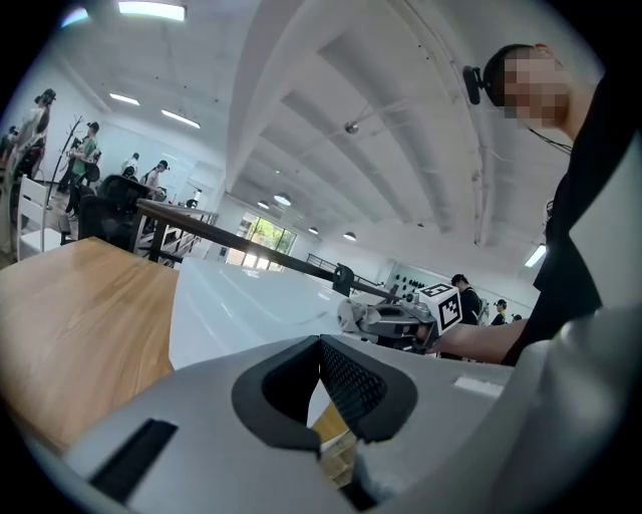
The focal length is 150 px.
Input: Camera-to-spot at pixel x=345, y=226 range?
Output: 6.08 m.
Input: closest to cam between the spot at pixel x=222, y=290 and the spot at pixel x=281, y=245?
Output: Pretty sure it's the spot at pixel x=222, y=290.
Input: Distance of the spot at pixel x=191, y=339 from the lens?
Output: 0.17 m from the camera.
Input: depth check: the spot at pixel x=197, y=141 vs the spot at pixel x=393, y=223, which is farther
Output: The spot at pixel x=393, y=223 is the more distant one.
Input: How far back from the lens is the spot at pixel x=269, y=165?
Output: That's 4.30 m.
